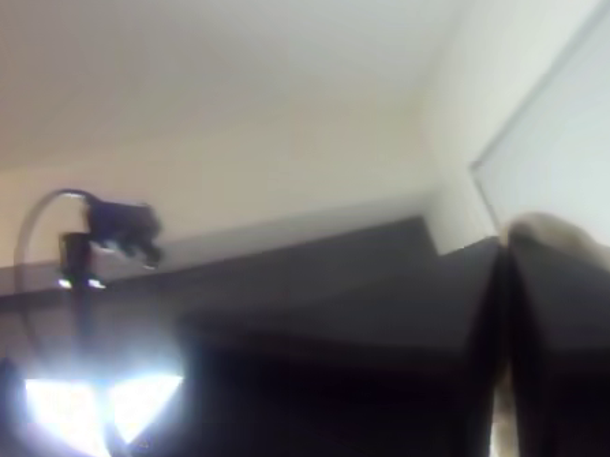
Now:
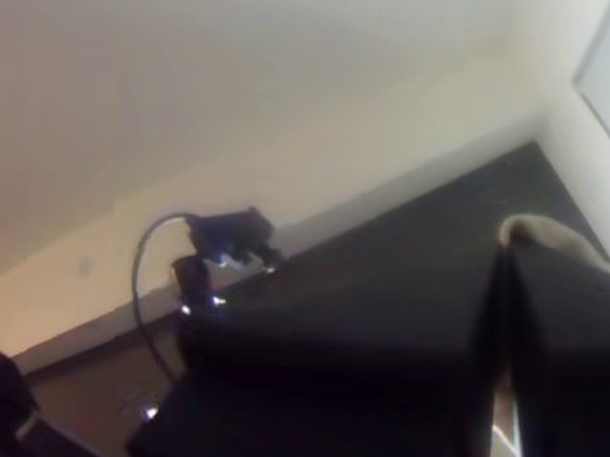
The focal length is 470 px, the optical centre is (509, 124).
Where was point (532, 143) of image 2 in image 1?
[418, 218]
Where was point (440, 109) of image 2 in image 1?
[336, 162]
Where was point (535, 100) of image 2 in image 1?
[430, 175]
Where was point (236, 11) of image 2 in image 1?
[171, 9]
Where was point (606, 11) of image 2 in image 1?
[517, 104]
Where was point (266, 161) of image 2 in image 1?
[159, 167]
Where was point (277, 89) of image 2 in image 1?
[187, 98]
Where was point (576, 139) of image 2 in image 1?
[461, 222]
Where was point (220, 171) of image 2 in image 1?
[113, 162]
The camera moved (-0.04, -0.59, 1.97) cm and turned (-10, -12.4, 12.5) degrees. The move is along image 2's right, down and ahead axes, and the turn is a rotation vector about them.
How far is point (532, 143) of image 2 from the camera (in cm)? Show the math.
Match in image 1: (418, 218)
Lens distortion: small
Corrected for the turn = (418, 218) rotated by (10, 12.4, -12.5) degrees = (534, 140)
Disparity in y = 140 - 143 = -3 px, too small to triangulate
Estimated depth: about 200.5 cm
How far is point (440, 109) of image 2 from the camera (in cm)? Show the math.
Match in image 1: (336, 162)
Lens distortion: too large to triangulate
Estimated depth: about 167.9 cm
